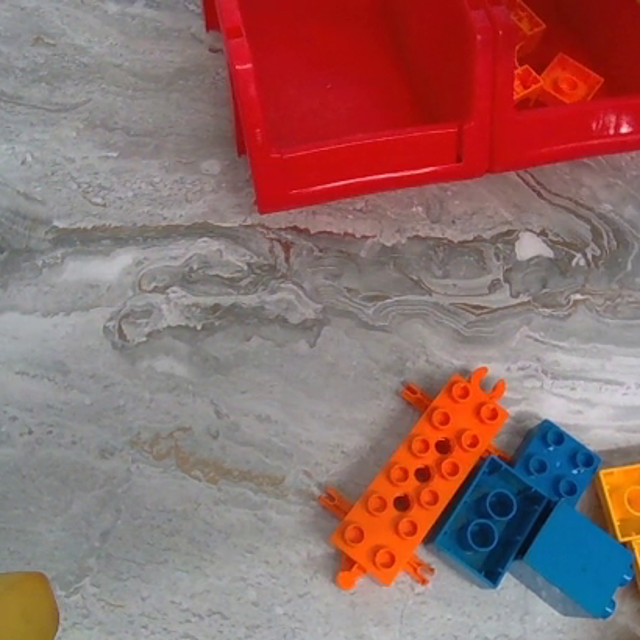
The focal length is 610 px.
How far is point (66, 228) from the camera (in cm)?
30.7
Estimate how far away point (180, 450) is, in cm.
27.8
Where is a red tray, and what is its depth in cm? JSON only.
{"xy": [361, 97], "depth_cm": 35.2}
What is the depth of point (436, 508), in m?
0.262
